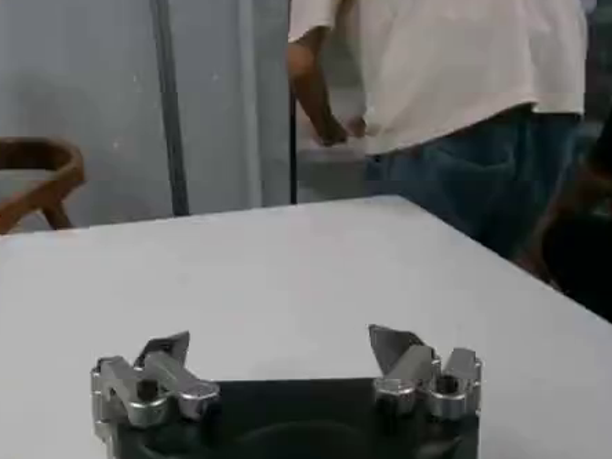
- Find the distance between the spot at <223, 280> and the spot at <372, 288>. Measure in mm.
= 143
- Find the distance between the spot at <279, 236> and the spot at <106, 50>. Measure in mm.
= 1414
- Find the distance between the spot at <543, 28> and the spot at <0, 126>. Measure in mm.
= 1704
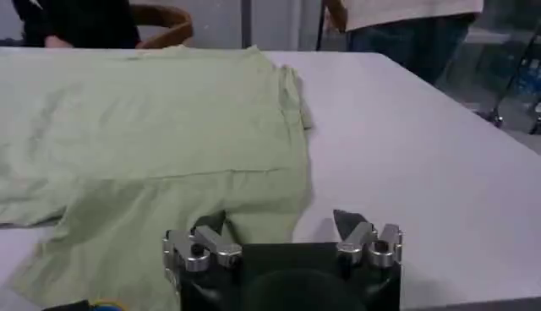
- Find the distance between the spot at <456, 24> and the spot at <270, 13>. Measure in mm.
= 1206
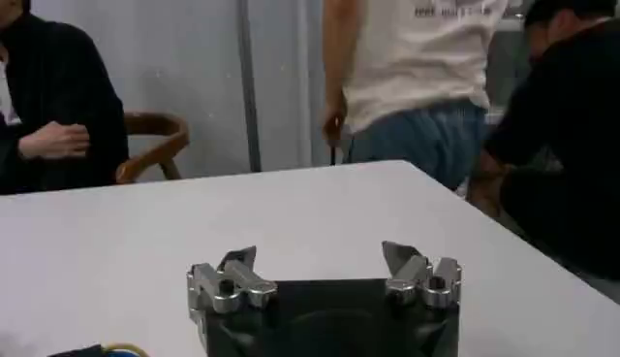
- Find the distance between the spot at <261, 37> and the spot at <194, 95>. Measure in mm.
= 471
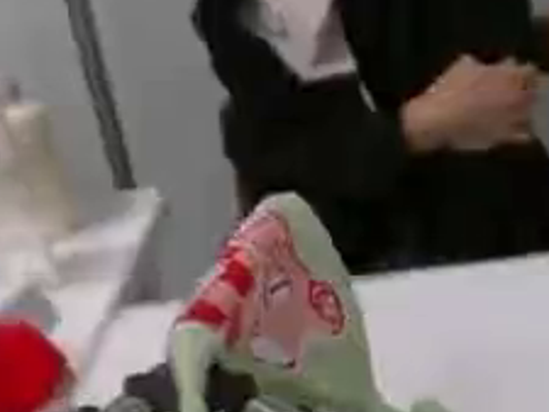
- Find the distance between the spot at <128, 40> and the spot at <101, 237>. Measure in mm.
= 1121
